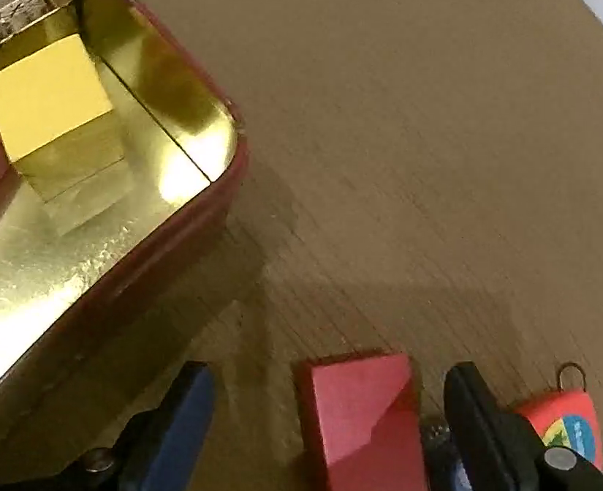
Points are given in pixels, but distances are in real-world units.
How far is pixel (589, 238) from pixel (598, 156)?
Pixel (589, 238) and pixel (598, 156) are 5.4 centimeters apart.
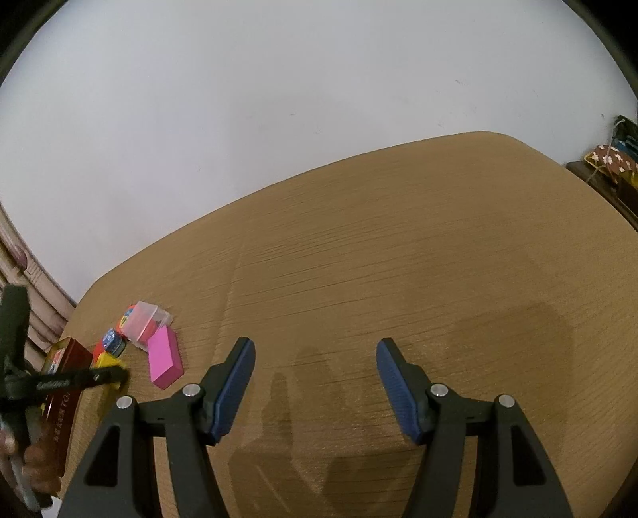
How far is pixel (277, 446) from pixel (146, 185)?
Pixel (277, 446) and pixel (146, 185) are 55.7 centimeters apart.
